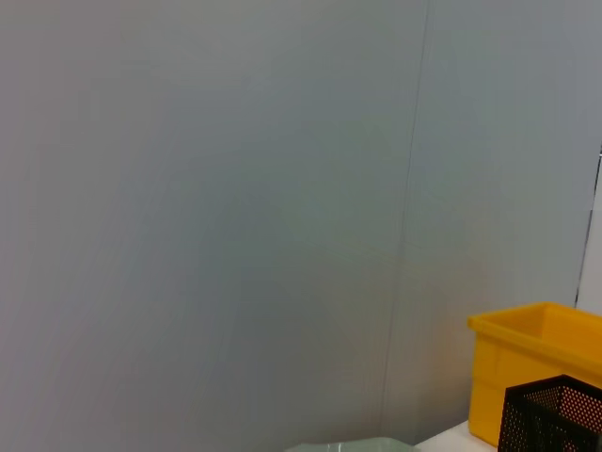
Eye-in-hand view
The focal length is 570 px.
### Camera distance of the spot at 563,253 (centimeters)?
76.4 cm

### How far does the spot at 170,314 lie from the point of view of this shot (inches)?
16.1 in

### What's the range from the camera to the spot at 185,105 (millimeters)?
387 mm

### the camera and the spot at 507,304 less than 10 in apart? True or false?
false

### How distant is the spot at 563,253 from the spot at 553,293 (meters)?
0.054 m

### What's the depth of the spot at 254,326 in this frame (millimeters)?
457 mm

